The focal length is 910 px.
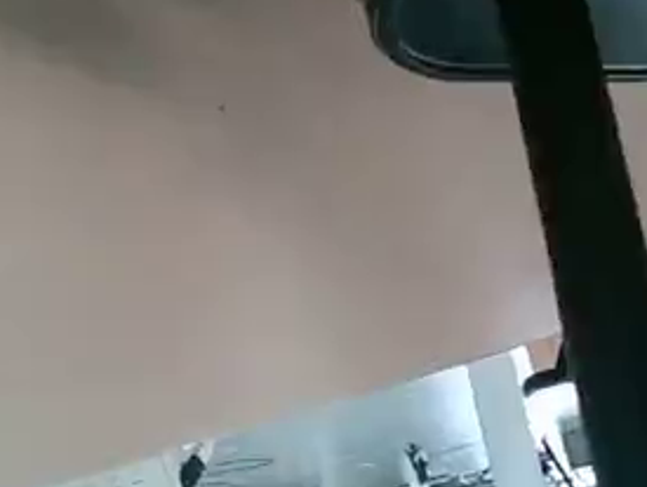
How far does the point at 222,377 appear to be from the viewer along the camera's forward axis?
0.546m

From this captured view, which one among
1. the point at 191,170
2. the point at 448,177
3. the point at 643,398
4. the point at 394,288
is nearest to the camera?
the point at 643,398

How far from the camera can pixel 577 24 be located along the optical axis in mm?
188

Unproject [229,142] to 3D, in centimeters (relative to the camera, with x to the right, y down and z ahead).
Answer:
(-3.0, -3.3, 29.9)

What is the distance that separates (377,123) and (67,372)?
10.22 inches

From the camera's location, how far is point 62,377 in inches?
19.27

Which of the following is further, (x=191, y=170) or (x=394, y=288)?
(x=394, y=288)

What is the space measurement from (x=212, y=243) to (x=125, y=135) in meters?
0.093

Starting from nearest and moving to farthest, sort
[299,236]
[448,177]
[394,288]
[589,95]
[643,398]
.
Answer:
[643,398] < [589,95] < [448,177] < [299,236] < [394,288]

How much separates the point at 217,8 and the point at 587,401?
137mm

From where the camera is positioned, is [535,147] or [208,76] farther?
[208,76]

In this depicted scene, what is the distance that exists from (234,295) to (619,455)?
0.282m

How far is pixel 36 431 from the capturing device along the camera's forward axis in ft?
1.907

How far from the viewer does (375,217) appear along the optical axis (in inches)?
14.67

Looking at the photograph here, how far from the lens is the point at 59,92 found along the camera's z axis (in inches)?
10.11

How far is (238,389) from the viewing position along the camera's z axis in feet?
1.886

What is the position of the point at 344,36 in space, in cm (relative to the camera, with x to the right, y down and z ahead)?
(0.6, -5.8, 25.7)

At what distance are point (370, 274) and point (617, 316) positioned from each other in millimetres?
266

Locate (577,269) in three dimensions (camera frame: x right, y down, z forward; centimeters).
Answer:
(4.9, 0.5, 17.3)

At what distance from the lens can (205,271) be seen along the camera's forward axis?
39.3cm

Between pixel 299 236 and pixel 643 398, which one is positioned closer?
pixel 643 398

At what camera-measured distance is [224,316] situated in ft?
1.466

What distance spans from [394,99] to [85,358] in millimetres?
251
